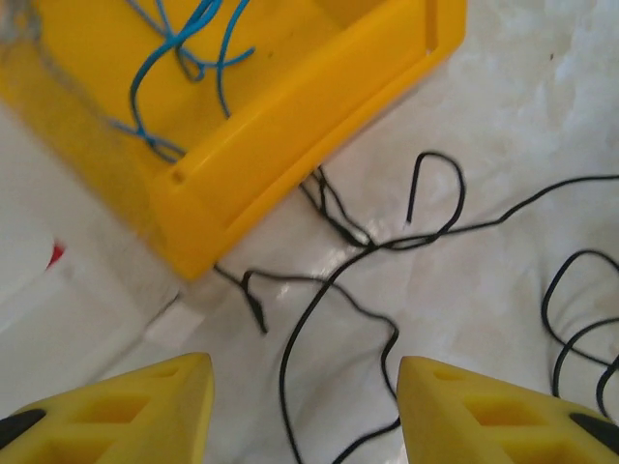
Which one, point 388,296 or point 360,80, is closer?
point 360,80

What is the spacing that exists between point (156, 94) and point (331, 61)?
0.213ft

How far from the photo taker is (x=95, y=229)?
0.240 ft

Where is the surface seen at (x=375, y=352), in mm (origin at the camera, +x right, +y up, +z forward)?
(25, -41, 132)

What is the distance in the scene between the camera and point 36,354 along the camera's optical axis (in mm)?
80

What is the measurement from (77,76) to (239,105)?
0.176ft

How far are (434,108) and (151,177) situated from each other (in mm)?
122

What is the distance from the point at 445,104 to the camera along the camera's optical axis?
15.6 cm

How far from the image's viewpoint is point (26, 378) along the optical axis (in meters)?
0.08

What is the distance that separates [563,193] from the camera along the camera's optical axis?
0.16m

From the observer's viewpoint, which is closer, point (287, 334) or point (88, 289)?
point (88, 289)

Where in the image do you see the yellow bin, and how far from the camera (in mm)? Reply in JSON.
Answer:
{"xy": [291, 145], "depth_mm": 100}

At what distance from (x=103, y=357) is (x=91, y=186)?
0.143ft

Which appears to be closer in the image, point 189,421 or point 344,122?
point 189,421

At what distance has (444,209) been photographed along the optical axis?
0.482 ft

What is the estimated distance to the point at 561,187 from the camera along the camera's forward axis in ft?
0.52

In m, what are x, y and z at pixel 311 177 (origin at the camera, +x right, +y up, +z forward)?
(0.003, 0.021, 0.140)

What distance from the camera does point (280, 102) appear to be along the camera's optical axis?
9.4 centimetres
